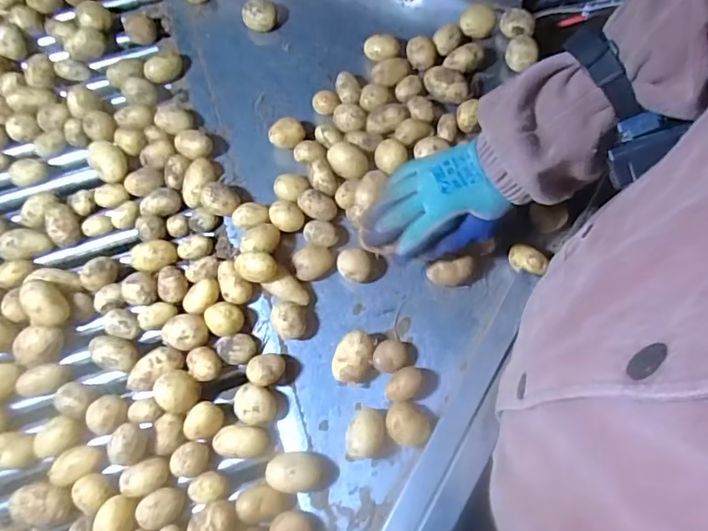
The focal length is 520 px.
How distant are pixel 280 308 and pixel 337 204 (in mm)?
135

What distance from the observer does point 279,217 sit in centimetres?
56.8

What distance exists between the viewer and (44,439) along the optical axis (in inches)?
20.18

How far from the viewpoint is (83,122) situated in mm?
622

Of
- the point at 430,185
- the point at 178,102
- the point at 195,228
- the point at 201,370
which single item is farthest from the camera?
the point at 178,102

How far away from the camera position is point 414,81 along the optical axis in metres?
0.62

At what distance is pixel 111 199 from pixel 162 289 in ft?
0.44

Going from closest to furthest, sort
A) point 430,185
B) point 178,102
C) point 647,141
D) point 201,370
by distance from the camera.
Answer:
point 647,141, point 430,185, point 201,370, point 178,102

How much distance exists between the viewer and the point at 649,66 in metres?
0.36

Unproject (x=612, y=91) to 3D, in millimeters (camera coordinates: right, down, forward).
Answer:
(196, -132, 388)

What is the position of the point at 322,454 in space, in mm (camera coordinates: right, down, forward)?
(-31, 186, 516)

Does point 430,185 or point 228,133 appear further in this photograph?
point 228,133

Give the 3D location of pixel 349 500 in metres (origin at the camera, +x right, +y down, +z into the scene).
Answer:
(-0.004, 0.227, 0.503)

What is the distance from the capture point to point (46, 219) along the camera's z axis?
1.897 ft

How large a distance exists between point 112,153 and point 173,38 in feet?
0.63

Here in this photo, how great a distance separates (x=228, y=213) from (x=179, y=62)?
21.9 centimetres

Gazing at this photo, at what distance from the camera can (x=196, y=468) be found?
497mm

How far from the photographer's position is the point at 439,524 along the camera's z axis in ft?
1.48

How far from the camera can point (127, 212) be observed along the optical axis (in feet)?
1.95

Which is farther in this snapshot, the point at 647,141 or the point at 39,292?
the point at 39,292

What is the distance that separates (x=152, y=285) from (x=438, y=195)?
12.28 inches

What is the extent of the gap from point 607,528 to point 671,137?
0.29 metres

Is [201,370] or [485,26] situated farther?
[485,26]
